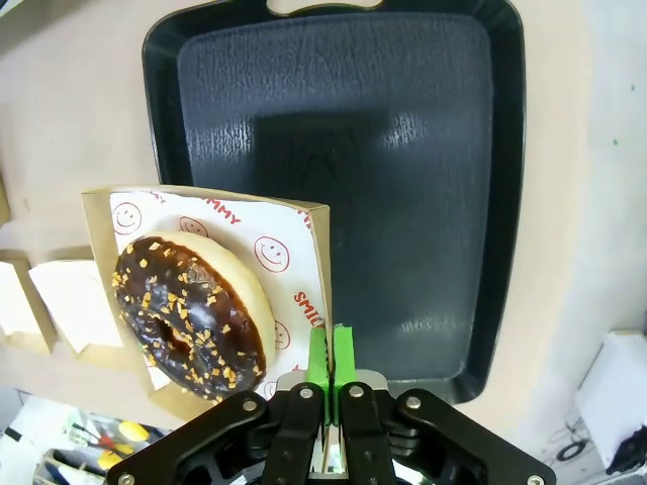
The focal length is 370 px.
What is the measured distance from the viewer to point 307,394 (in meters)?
0.102

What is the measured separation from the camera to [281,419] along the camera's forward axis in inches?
3.65

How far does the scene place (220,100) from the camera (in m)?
0.267

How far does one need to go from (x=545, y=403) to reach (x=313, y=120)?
1962 mm

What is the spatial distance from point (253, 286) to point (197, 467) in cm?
7.9

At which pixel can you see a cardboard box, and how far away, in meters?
(196,192), 0.147 meters

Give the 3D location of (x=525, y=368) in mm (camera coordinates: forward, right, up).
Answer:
(364, 232, -135)

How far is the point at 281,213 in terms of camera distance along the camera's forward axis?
13.8 cm

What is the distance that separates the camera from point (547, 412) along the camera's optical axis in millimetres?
1592

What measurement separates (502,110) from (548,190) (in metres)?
0.087

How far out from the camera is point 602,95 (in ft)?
2.924

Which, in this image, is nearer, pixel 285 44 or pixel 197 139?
pixel 285 44

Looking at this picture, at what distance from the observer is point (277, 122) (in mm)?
272

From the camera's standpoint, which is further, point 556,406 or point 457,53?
point 556,406

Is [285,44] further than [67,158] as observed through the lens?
No

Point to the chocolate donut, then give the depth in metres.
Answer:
(186, 313), 0.136 metres

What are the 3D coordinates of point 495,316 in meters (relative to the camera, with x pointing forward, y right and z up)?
(0.308, 0.158, -0.060)

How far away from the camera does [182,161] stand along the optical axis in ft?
0.937

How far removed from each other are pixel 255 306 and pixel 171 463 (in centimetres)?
7.6
